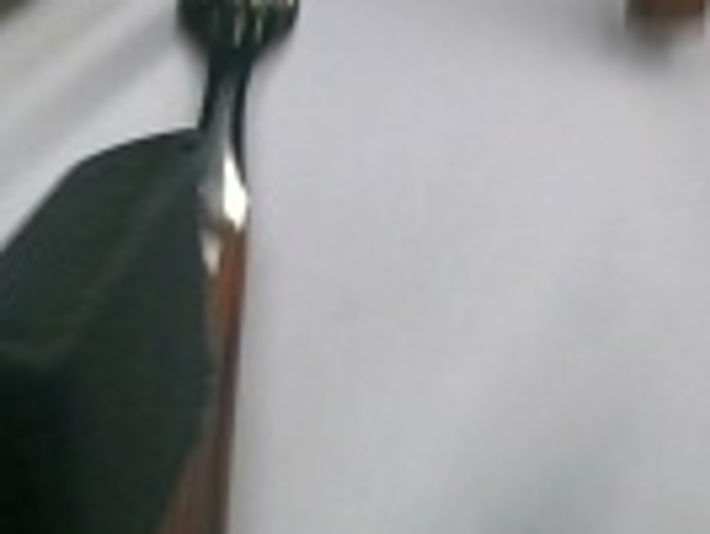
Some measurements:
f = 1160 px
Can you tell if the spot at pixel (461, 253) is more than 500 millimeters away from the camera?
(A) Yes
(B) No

B

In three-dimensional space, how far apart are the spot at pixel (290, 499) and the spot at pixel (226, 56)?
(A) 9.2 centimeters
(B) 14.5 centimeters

A

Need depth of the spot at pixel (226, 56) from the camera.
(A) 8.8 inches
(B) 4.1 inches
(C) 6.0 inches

A

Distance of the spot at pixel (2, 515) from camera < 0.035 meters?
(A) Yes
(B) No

B

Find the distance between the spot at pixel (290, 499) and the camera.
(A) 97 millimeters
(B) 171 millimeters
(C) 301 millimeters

B

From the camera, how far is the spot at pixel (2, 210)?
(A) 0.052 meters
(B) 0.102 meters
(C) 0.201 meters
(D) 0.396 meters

C

